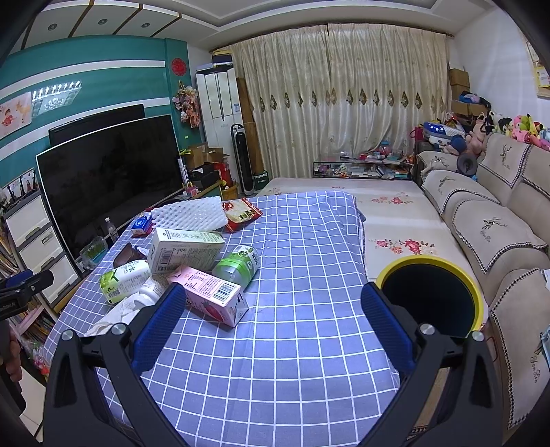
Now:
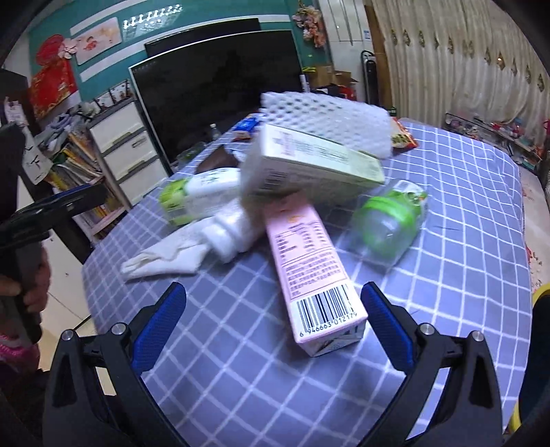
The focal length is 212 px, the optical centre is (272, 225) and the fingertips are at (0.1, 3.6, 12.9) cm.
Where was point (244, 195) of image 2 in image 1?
[153, 273]
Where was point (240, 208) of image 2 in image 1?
[153, 281]
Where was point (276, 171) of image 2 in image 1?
[166, 249]
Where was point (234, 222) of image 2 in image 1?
[152, 290]
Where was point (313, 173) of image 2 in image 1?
[184, 246]
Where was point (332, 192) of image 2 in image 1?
[198, 259]
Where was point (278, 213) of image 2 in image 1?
[176, 277]
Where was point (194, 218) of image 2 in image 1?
[124, 296]
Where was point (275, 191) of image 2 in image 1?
[169, 265]
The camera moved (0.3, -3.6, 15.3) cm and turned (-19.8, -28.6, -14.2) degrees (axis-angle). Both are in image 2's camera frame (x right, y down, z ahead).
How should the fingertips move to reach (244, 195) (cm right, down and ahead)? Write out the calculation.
Match in image 1: (153, 273)
Lens distortion: too large to triangulate
Estimated depth ≈ 19.6 cm
Right of the camera = (x - centre x) · depth / focal length = (244 - 272) · 19.6 / 212 = -2.6 cm
Down from the camera = (y - centre y) · depth / focal length = (195 - 225) · 19.6 / 212 = -2.8 cm
From the fingertips = (right, down, depth) - fingertips = (-2.6, -2.8, 19.6) - (0.1, 3.6, 12.9) = (-2.7, -6.4, 6.7) cm
Between the fingers? no
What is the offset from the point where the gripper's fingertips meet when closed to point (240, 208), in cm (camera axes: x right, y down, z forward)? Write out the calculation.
Match in image 1: (153, 281)
Lens distortion: too large to triangulate
Estimated depth ≈ 19.4 cm
Right of the camera = (x - centre x) · depth / focal length = (240 - 272) · 19.4 / 212 = -2.9 cm
Down from the camera = (y - centre y) · depth / focal length = (208 - 225) · 19.4 / 212 = -1.6 cm
From the fingertips = (right, down, depth) - fingertips = (-2.9, -1.6, 19.4) - (0.1, 3.6, 12.9) = (-3.0, -5.2, 6.5) cm
Between the fingers? no
